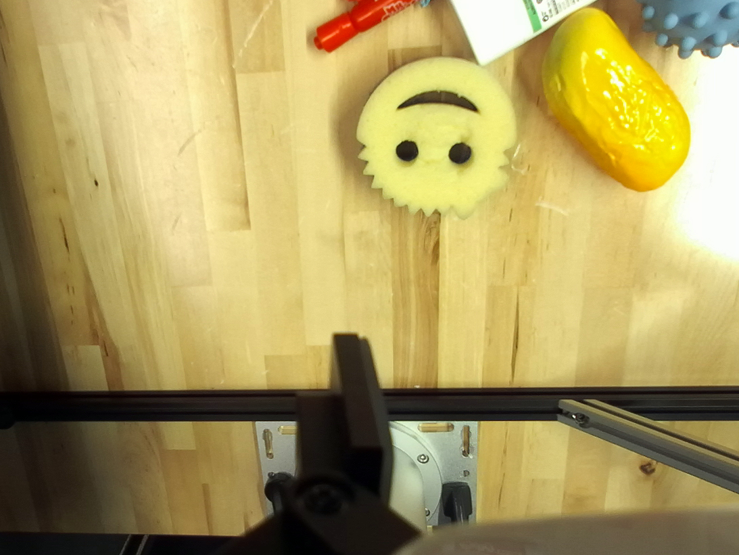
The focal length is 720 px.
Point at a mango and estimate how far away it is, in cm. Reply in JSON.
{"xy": [622, 106], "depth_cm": 43.6}
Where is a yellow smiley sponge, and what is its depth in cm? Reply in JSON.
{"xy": [441, 126], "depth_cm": 46.7}
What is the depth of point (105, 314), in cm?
60.0
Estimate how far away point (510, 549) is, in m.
0.07
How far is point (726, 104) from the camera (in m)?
0.47
